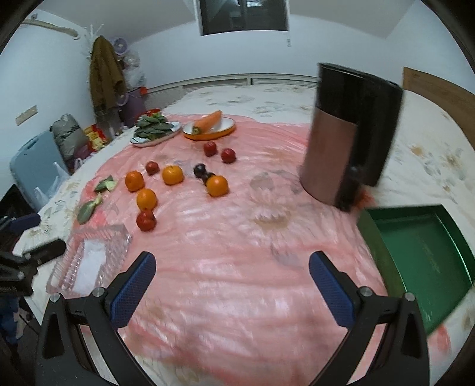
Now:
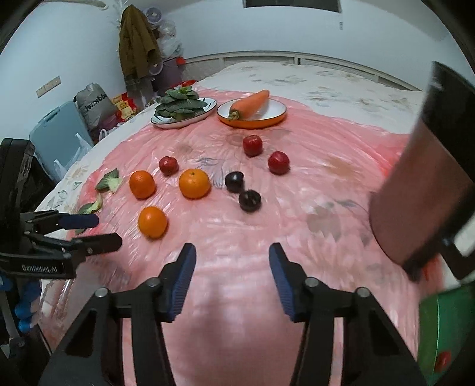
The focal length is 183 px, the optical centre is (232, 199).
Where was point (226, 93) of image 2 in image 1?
[188, 116]
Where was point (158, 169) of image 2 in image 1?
[144, 171]
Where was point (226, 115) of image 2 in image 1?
[190, 131]
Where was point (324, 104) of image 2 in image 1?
[266, 115]
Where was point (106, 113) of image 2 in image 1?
[79, 143]
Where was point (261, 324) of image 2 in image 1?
[227, 238]
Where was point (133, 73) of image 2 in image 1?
[102, 104]
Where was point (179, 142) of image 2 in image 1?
[157, 154]
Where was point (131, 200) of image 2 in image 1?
[126, 193]
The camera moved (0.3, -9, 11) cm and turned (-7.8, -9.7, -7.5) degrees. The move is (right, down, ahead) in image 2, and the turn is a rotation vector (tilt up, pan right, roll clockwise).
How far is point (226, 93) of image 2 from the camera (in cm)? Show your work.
Same point in image 1: (188, 116)
Lens distortion: too large to triangulate
Depth by eye ≈ 52.3 cm
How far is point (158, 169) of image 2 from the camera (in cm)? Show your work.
Same point in image 1: (144, 171)
Lens distortion: too large to triangulate
Depth by eye ≈ 30.2 cm
